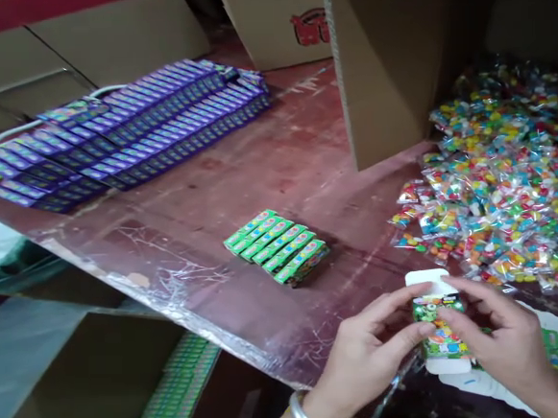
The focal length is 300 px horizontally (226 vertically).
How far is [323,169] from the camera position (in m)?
0.56

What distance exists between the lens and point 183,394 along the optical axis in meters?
1.02

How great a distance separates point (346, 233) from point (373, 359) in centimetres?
25.9

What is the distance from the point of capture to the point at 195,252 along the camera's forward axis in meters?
0.52

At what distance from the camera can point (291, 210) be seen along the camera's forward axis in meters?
0.52

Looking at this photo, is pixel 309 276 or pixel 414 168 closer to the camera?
pixel 309 276

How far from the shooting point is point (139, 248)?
56.2 cm

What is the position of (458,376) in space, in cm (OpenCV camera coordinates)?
(18.8, 25.1, 27.6)

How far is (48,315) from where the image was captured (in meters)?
1.51

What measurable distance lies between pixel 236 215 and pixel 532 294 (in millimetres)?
470

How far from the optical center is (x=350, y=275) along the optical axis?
415 mm

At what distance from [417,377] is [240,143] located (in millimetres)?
593

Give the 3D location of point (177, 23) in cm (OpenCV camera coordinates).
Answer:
(-20.1, -55.8, 87.3)

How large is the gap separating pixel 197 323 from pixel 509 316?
37.8cm

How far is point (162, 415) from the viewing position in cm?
100.2

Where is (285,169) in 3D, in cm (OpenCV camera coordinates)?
(1.5, -9.4, 58.6)

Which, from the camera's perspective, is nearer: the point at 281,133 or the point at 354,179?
the point at 354,179

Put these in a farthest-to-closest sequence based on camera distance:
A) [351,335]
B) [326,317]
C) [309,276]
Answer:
[309,276] > [326,317] > [351,335]

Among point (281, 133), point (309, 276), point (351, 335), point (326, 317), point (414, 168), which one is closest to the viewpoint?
point (351, 335)

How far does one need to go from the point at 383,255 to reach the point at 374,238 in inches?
1.58

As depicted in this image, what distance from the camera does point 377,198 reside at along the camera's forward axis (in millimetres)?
485

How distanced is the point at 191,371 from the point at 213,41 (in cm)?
122.6
